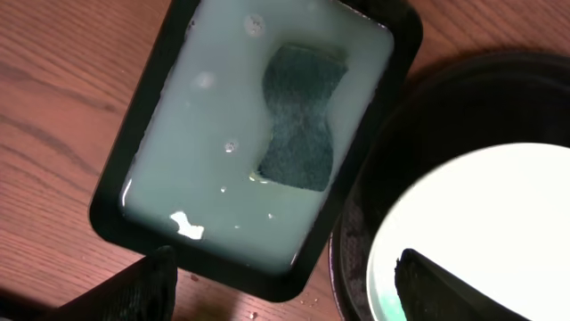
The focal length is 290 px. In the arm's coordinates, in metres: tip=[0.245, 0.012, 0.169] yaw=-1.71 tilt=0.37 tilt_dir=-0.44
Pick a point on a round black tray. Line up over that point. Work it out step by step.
Round black tray: at (492, 102)
Going straight down, the gripper lands at: (264, 180)
Offset right in the image ~ 0.220 m
Offset up in the image ~ 0.073 m
Image right, in the arm's axes = (cos(yaw), sin(yaw)) = (cos(-1.71), sin(-1.71)) = (-0.139, -0.990)
Image up, in the arm's axes = (-sin(yaw), cos(yaw)) = (0.990, -0.139)
Move = offset right * image right + offset up * image up = 0.220 * (-0.139, -0.990) + 0.073 * (0.990, -0.139) = (0.042, -0.228) m
New position = tip + move = (0.245, 0.012) + (0.042, -0.228) = (0.287, -0.216) m
Distance to move = sqrt(0.042**2 + (-0.228)**2) = 0.232 m
Lined up already (within 0.02 m)? 0.232 >= 0.02, so no
